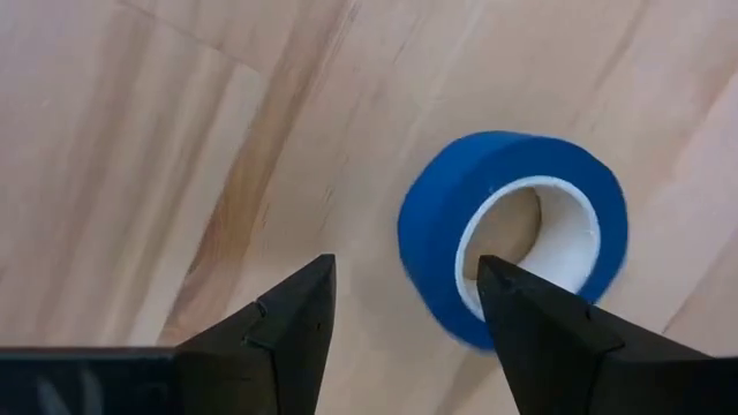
Question: The surface at (158, 368) and the surface at (398, 38): which one is nearer to the camera?
Answer: The surface at (158, 368).

Question: From the camera, how far is the surface at (277, 84) in mm? Roughly is fine.
Answer: 101 mm.

Question: Given the surface at (698, 83) and the surface at (74, 128), return the one closer to the camera.
Answer: The surface at (74, 128).

Question: In this picture, how far from the camera is the surface at (24, 96) in mm? Roughly is fine.
Answer: 92 mm.

Question: Along the viewing direction, how far away is the surface at (57, 266) in mm? Roughly is fine.
Answer: 105 mm.

Question: Measure the straight-line distance from the surface at (158, 368) to the surface at (398, 38). Give it in mm. Roughly is fine.
Answer: 97 mm.

Question: Measure how far the surface at (74, 128) and the surface at (57, 266) are from each other. Give it in mm. Roughly is fine.
Answer: 40 mm.

Question: Give the 3D distance separating the surface at (24, 96) and the surface at (277, 84). Give it in mm. Roughly is fine.
Answer: 61 mm.

